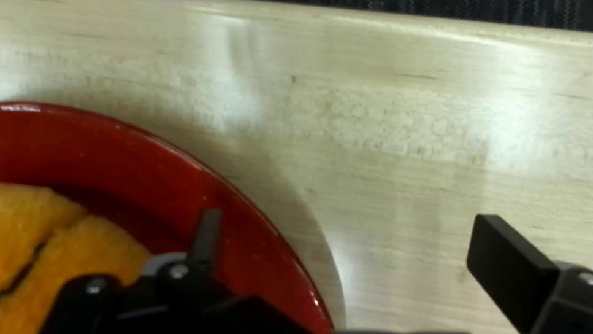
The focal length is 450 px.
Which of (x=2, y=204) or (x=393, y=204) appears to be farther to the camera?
(x=393, y=204)

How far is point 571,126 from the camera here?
174mm

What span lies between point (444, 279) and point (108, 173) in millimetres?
147

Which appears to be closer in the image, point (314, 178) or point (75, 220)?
point (75, 220)

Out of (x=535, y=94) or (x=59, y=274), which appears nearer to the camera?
(x=59, y=274)

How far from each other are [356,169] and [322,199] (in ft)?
0.063

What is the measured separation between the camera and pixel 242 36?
0.174 m

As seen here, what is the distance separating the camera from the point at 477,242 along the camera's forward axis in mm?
160

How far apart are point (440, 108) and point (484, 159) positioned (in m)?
0.027

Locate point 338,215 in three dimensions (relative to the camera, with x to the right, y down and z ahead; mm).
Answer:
(18, 20, 191)

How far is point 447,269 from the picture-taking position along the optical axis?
0.194 metres

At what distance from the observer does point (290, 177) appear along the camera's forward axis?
0.618 ft

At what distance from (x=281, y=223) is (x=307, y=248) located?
16 millimetres

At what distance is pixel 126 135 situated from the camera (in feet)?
0.554

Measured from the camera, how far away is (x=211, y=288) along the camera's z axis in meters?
0.105

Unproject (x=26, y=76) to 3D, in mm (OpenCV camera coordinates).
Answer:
(-115, -39, 186)

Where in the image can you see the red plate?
(141, 160)

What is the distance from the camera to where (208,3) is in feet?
0.563
